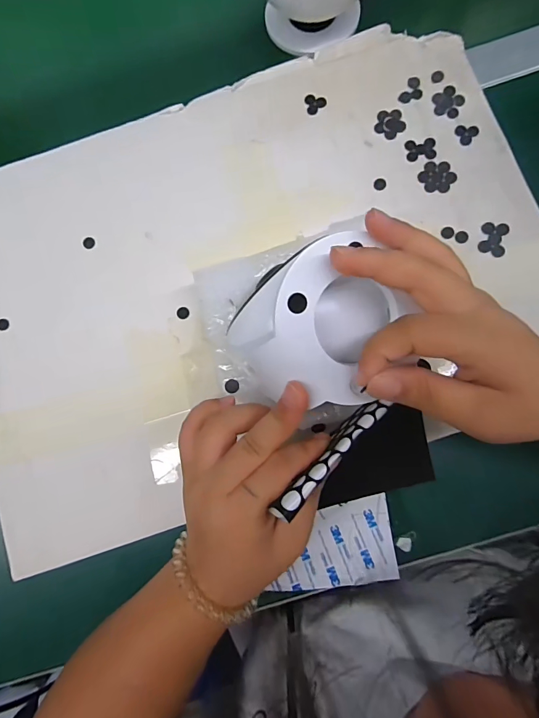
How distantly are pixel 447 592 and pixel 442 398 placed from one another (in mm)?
158

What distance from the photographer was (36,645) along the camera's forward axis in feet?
1.09

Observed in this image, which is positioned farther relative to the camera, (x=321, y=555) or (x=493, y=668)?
(x=321, y=555)

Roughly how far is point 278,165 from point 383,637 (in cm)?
36.5

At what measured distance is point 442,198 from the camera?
12.83 inches

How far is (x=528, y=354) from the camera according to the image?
0.597 ft

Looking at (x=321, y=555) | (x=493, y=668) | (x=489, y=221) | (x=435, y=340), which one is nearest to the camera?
(x=435, y=340)

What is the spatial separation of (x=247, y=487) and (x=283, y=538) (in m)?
0.04

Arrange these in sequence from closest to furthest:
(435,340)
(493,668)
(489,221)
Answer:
(435,340) → (493,668) → (489,221)

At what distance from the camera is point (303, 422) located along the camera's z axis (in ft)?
0.90

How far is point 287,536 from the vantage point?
208mm

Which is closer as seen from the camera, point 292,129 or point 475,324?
point 475,324

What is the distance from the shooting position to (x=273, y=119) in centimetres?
34.6

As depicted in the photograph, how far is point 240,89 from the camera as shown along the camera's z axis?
13.63 inches

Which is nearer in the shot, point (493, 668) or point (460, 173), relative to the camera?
point (493, 668)

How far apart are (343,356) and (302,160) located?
215mm

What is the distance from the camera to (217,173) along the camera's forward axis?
34.8cm

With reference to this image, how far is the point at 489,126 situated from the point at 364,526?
346 millimetres

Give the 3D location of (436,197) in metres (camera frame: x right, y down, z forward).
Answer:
(0.140, -0.136, 0.326)

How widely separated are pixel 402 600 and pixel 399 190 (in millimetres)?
315

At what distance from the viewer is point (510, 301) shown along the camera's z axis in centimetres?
31.0

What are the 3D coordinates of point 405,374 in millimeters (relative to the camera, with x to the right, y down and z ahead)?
(65, 8, 185)

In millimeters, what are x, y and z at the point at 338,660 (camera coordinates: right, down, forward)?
(44, 191, 246)
